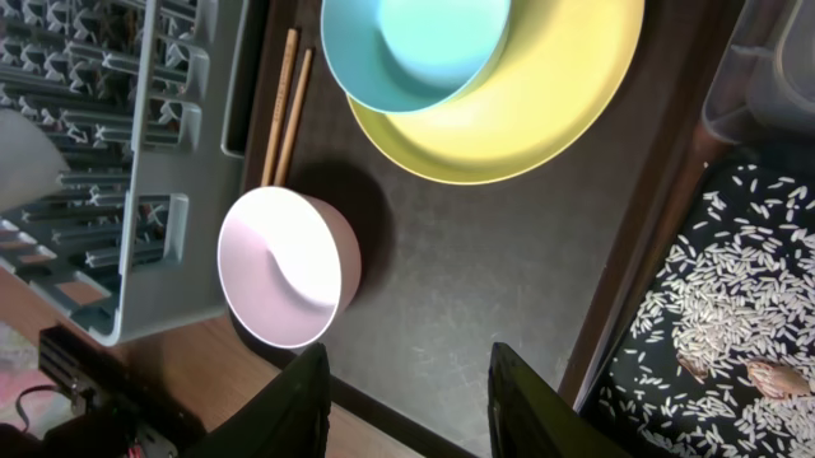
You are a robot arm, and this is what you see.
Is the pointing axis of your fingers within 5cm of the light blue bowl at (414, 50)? No
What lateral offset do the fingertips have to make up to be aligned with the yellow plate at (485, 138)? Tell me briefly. About 5.2cm right, I think.
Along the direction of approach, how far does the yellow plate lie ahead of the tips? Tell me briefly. Approx. 19.5cm.
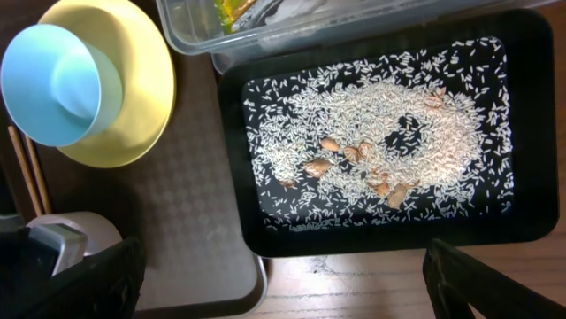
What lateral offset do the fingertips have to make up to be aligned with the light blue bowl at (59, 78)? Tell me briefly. About 25.9cm left, I think.
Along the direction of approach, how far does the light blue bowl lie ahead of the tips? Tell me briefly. Approx. 26.6cm.
